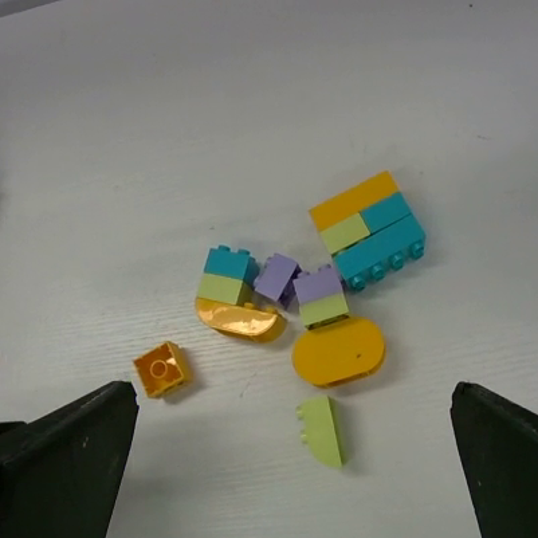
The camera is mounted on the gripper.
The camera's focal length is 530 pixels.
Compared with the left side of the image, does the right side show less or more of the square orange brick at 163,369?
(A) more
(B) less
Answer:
(B)
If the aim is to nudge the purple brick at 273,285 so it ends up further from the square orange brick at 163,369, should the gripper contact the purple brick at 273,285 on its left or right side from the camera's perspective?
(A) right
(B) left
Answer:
(B)
